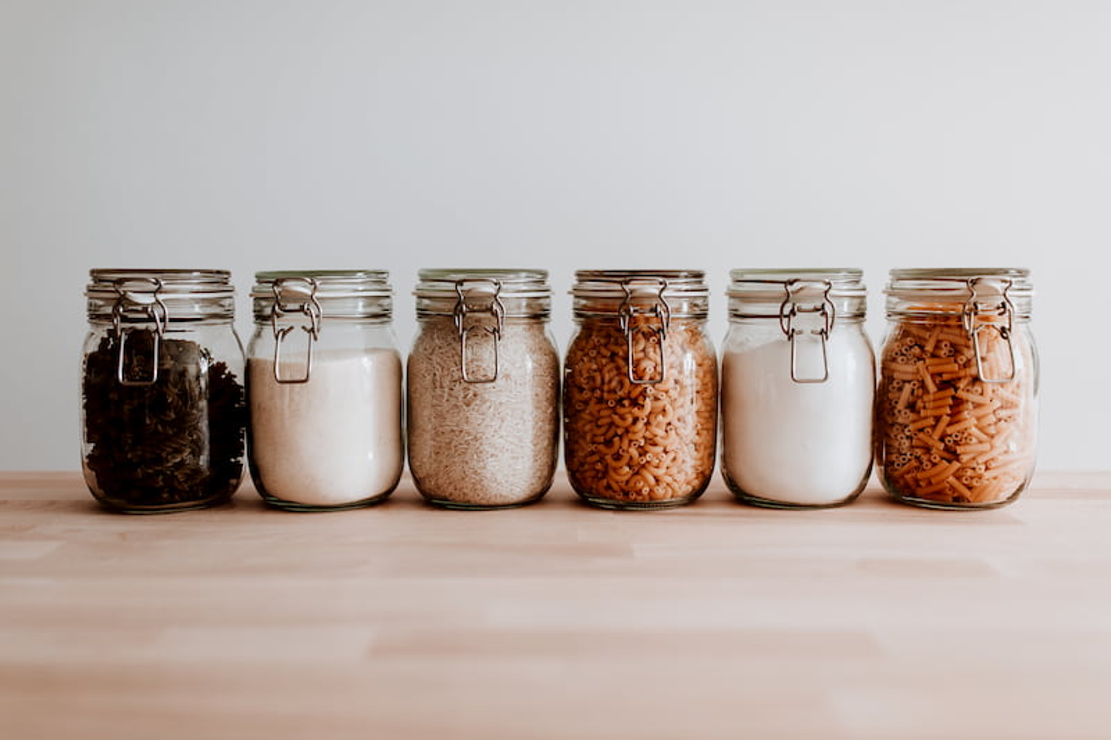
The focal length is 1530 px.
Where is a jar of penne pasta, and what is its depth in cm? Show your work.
Location: (957, 388)
Edge pixels: (951, 507), (963, 271)
Size in pixels = sqrt((963 - 951)**2 + (507 - 271)**2) = 236 px
Real size ~ 16.6 cm
Distance = focal length * real size / size in pixels = 1530 * 16.6 / 236 = 107.6 cm
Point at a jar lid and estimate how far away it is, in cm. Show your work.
Location: (957, 289)
Edge pixels: (885, 292), (1032, 286)
Size in pixels = sqrt((1032 - 885)**2 + (292 - 286)**2) = 147 px
Real size ~ 10.4 cm
Distance = focal length * real size / size in pixels = 1530 * 10.4 / 147 = 108.2 cm
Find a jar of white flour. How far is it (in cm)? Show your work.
Location: (796, 386)
Edge pixels: (796, 270), (796, 506)
Size in pixels = 506 - 270 = 236 px
Real size ~ 16.7 cm
Distance = focal length * real size / size in pixels = 1530 * 16.7 / 236 = 108.3 cm
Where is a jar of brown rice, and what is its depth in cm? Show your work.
Location: (482, 389)
Edge pixels: (482, 508), (485, 270)
Size in pixels = sqrt((485 - 482)**2 + (508 - 270)**2) = 238 px
Real size ~ 16.8 cm
Distance = focal length * real size / size in pixels = 1530 * 16.8 / 238 = 108.0 cm
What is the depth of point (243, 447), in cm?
111.0
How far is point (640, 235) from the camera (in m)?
1.305
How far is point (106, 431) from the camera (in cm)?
105.1
